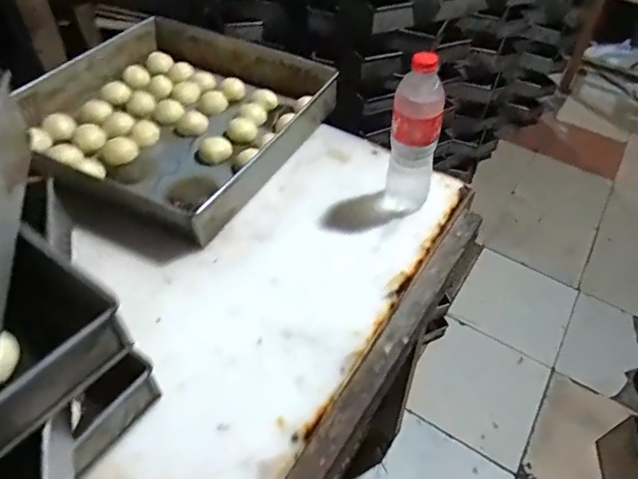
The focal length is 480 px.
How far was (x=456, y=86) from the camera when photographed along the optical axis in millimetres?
1746

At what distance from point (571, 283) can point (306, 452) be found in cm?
154.7

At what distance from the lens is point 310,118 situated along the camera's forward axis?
0.811 meters

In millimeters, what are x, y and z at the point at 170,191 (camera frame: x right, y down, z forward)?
(-210, -68, 708)

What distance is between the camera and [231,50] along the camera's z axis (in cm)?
95.0

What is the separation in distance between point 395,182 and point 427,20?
3.012ft

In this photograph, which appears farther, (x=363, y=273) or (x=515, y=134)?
(x=515, y=134)

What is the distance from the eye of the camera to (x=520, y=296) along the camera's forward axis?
176.8cm

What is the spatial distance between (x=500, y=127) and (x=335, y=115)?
108.9 centimetres

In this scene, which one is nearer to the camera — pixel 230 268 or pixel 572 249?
pixel 230 268

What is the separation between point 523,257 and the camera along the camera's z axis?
1.794m

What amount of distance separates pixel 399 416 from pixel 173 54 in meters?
0.978

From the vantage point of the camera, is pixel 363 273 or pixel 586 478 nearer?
pixel 363 273

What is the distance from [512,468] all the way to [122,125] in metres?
1.286

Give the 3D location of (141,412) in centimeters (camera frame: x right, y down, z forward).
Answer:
(-17.9, 17.4, 50.7)

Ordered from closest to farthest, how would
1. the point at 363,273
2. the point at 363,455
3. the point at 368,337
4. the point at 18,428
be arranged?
the point at 18,428
the point at 368,337
the point at 363,273
the point at 363,455

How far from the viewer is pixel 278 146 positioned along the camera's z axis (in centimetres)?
74.7

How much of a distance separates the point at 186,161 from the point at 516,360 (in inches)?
48.73

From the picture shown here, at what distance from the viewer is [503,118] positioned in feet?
7.426

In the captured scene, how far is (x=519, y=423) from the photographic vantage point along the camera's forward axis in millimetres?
1394

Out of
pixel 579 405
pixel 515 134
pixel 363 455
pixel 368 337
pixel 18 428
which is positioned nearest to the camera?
pixel 18 428

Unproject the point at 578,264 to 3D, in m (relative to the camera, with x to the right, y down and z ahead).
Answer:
(0.995, 0.097, 1.782)

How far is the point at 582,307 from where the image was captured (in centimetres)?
161.0
